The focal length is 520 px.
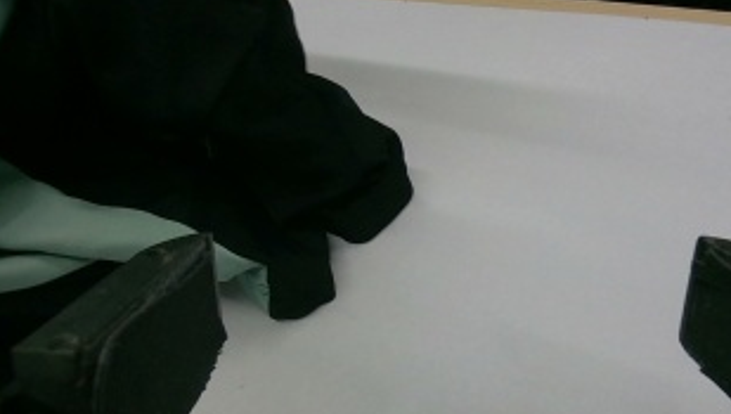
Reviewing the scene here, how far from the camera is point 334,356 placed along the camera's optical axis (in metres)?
0.186

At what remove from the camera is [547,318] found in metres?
0.185

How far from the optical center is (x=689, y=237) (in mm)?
204

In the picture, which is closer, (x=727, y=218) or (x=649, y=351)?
(x=649, y=351)

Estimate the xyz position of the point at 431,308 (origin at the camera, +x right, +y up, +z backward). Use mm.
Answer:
(26, -39, -195)

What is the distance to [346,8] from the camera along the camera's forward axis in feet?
1.485

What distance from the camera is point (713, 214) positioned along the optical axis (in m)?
0.212

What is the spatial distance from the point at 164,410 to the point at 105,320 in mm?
17

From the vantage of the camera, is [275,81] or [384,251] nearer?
[275,81]

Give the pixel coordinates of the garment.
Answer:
(199, 140)

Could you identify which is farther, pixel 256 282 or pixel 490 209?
pixel 490 209

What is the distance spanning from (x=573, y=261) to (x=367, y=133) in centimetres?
10.2

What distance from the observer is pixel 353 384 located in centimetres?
17.6

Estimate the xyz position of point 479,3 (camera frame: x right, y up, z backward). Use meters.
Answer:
(0.096, 0.171, -0.431)

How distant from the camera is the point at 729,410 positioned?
0.488ft

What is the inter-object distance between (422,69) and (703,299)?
287mm

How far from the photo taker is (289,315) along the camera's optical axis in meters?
0.201
